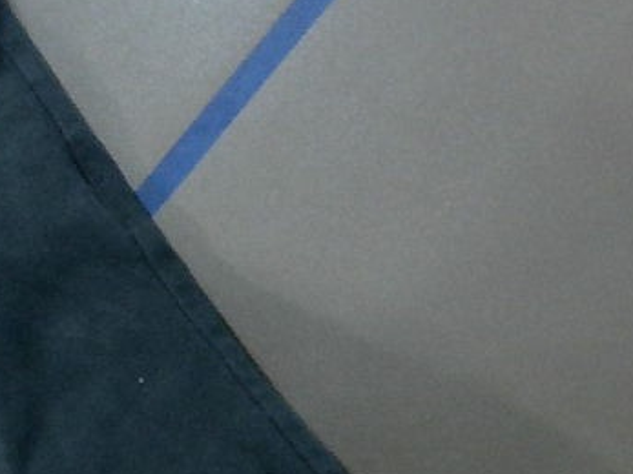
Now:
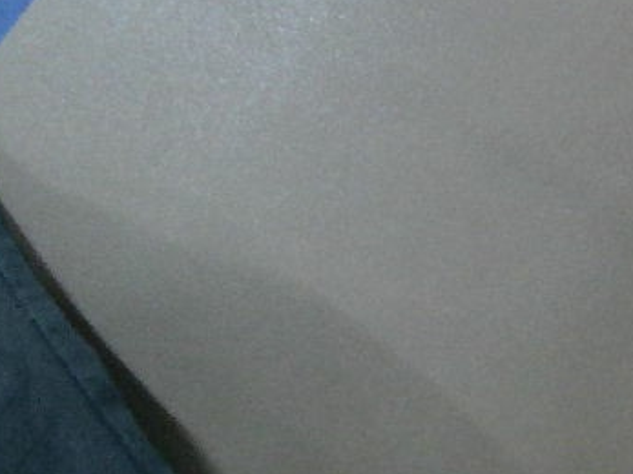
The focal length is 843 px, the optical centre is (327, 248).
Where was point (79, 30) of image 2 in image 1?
[277, 147]
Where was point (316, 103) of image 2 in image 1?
[496, 221]
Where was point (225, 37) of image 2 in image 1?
[411, 159]
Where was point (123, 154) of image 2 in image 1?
[320, 259]
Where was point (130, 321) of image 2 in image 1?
[331, 408]
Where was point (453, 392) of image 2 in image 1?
out of view
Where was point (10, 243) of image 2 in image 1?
[229, 339]
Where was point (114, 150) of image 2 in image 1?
[312, 256]
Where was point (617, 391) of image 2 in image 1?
out of view
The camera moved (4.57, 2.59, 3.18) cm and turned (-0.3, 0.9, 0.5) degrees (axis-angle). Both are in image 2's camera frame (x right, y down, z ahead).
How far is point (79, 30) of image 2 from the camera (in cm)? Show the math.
Match in image 1: (277, 147)
Lens distortion: small
Corrected for the turn = (277, 147) rotated by (0.3, -0.9, -0.5) degrees = (263, 143)
Disparity in x = 263 - 79 = 184 px
Pixels from centre = 263 - 327 = -64 px
Depth = (focal length * move right - pixels from centre * move ahead) / disparity = (843 * 4.57 - (-64) * 3.18) / 184 = (3852.51 - (-203.52)) / 184 = 4056.03 / 184 = 22.0 cm
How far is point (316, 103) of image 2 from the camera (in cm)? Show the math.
Match in image 1: (496, 221)
Lens distortion: small
Corrected for the turn = (496, 221) rotated by (0.3, -0.9, -0.5) degrees = (482, 215)
Disparity in x = 482 - 316 = 166 px
Pixels from centre = 482 - 327 = 155 px
Depth = (focal length * move right - pixels from centre * move ahead) / disparity = (843 * 4.57 - 155 * 3.18) / 166 = (3852.51 - 492.9) / 166 = 3359.61 / 166 = 20.2 cm
